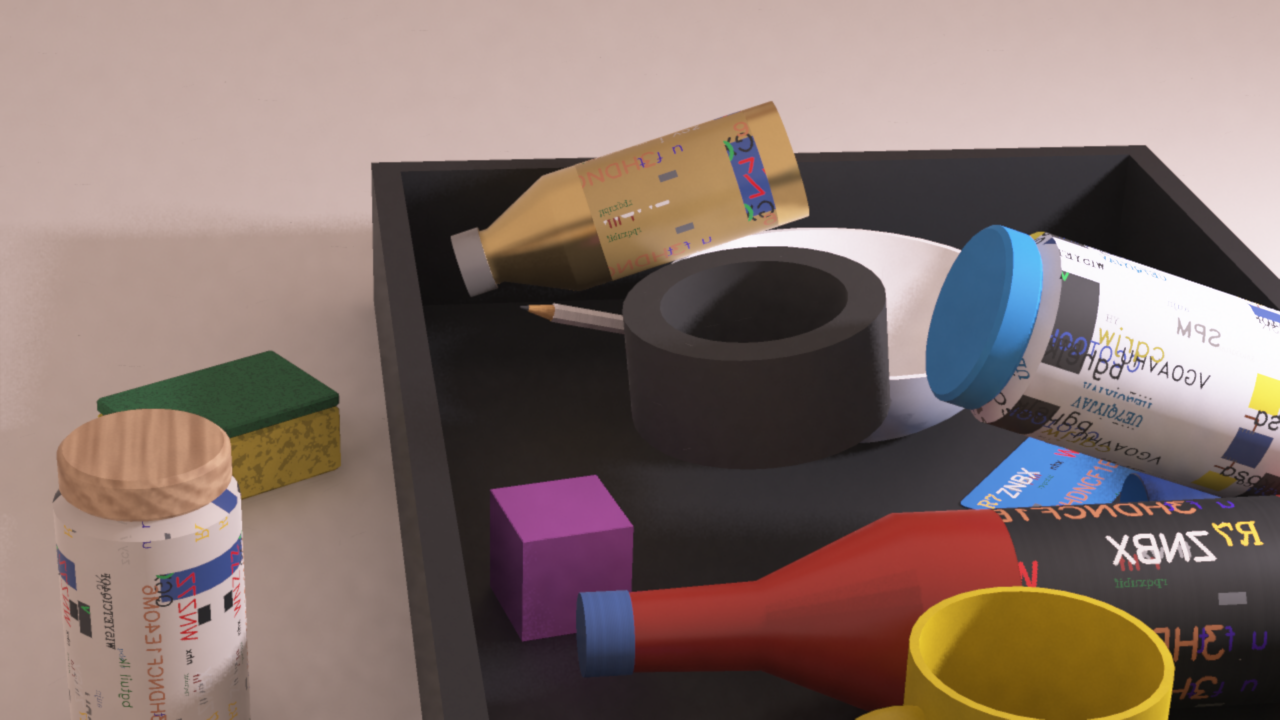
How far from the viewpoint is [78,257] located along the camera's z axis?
1.246 m

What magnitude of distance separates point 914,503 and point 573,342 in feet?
0.714

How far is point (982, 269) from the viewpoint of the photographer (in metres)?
0.876

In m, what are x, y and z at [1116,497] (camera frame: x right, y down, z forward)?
(0.207, 0.060, 1.029)

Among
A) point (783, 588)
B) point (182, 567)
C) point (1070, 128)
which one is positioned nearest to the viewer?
point (182, 567)

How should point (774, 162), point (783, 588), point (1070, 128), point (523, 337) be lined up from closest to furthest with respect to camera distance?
point (783, 588)
point (774, 162)
point (523, 337)
point (1070, 128)

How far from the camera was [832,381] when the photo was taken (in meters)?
0.922

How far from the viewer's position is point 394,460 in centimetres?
102.3

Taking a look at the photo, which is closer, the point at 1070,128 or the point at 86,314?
the point at 86,314

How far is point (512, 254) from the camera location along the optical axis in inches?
43.18

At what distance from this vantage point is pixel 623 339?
1.165 metres

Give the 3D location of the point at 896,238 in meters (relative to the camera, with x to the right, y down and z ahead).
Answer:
(0.125, -0.059, 1.153)

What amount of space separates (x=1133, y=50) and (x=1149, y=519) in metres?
0.845

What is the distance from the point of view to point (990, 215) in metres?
1.220

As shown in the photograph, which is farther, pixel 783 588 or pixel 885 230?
pixel 885 230

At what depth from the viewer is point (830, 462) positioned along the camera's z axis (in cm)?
105.1

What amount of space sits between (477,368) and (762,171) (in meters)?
0.167

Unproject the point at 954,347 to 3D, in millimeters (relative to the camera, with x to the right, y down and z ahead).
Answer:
(117, -5, 880)

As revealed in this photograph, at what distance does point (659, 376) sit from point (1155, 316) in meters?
0.194

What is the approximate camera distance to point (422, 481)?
870 mm

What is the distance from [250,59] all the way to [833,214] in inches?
20.26

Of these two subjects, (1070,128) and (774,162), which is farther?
(1070,128)

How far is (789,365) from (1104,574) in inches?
5.94
